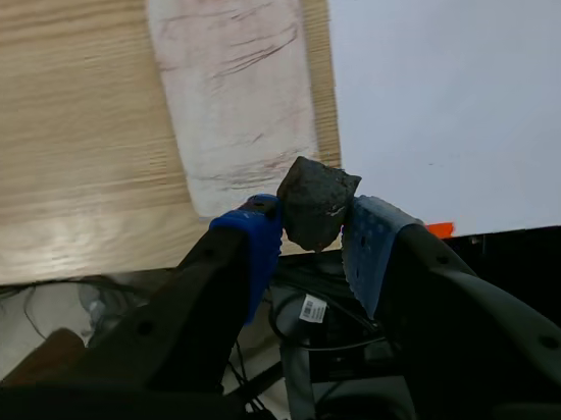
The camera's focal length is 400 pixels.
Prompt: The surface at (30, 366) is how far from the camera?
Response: 69.1 cm

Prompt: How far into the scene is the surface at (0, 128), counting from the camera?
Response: 18.8 cm

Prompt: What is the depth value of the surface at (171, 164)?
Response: 19.4 cm

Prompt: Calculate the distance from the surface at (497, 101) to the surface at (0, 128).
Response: 23.2 cm

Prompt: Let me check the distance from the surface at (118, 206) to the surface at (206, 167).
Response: 5.7 cm

